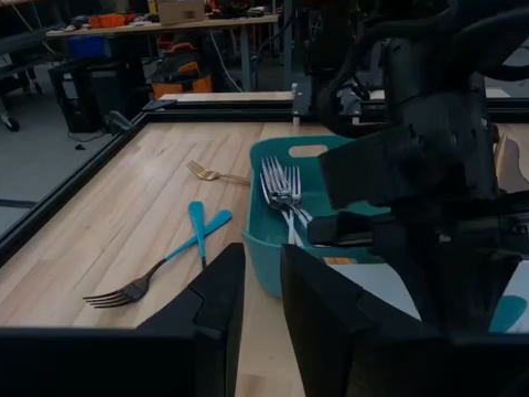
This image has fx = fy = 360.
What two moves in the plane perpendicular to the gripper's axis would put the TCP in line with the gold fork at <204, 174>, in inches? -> 2.3 in left / 3.7 in down
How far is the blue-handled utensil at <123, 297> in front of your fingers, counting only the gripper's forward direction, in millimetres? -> Approximately 204 mm
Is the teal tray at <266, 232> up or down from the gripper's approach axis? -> Down
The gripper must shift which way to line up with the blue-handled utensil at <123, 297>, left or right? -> Left
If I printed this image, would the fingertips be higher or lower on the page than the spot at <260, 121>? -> Lower
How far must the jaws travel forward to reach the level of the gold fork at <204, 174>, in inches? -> Approximately 17.1 in
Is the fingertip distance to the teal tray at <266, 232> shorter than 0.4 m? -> Yes
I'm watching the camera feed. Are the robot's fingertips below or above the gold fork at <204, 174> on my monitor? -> Below
